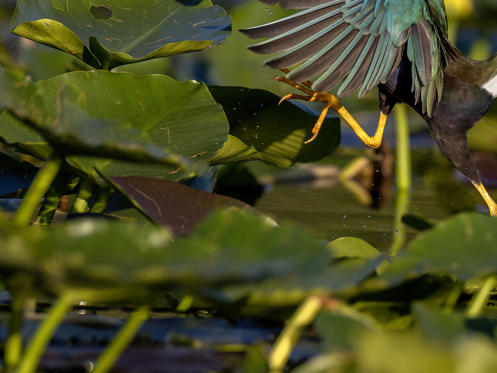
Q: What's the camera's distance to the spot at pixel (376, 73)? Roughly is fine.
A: 4 feet
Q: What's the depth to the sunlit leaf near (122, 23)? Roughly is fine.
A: 4 feet
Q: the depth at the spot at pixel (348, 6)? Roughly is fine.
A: 4 feet
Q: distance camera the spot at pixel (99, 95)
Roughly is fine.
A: 4 feet
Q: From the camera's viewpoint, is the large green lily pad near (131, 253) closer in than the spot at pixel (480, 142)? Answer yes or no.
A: yes
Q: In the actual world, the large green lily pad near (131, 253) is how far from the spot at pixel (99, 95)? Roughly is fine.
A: 1 foot
